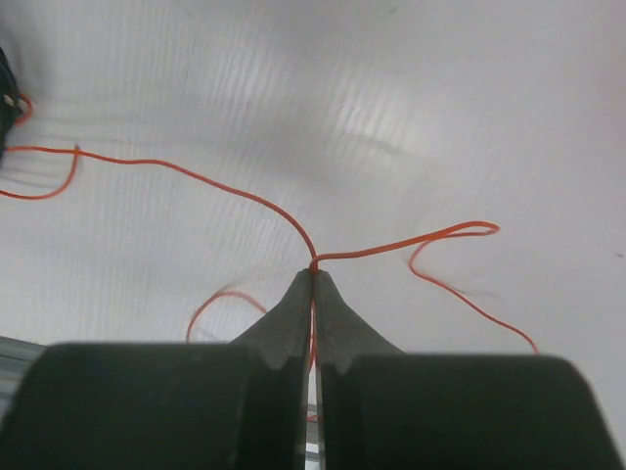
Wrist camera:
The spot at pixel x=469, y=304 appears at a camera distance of 255 millimetres.
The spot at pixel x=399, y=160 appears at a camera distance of 214 millimetres.
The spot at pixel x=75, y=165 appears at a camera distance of 207 millimetres.
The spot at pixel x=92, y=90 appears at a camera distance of 192 millimetres.
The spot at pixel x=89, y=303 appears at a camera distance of 242 millimetres.
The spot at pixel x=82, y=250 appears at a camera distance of 227 millimetres.
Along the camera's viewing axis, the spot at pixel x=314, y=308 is 107 millimetres out.
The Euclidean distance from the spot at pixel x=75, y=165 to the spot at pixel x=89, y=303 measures 89 millimetres.
